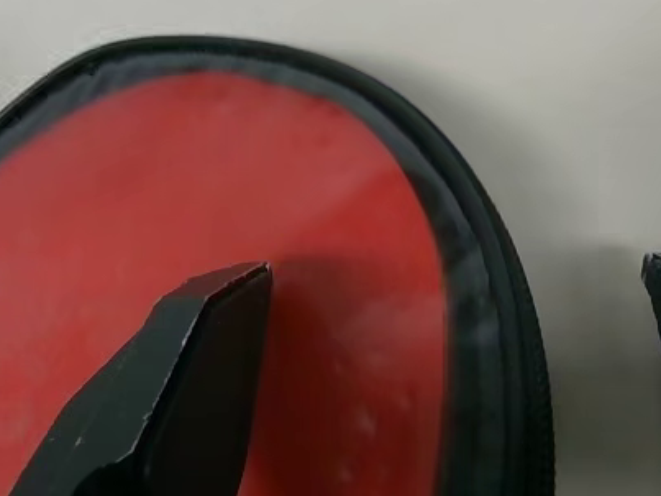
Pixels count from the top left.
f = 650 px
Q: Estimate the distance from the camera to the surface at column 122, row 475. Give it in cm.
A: about 6.1 cm
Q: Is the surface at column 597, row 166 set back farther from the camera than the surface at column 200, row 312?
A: yes
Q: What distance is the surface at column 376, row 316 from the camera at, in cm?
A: about 9.7 cm
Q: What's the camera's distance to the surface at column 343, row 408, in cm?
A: about 9.5 cm
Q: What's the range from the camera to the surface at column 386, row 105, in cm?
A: about 11.1 cm
